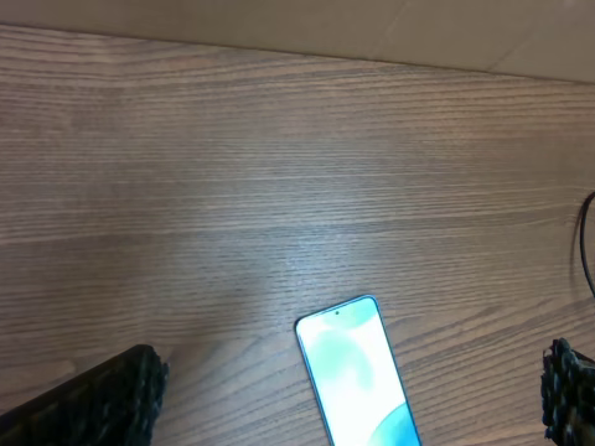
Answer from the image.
The TCP must translate sideways to align with the phone near (346, 348), by 8 millimeters left.
Depth-wise, along the approach, the phone near (346, 348) lies in front of the fingers by 193 millimeters.
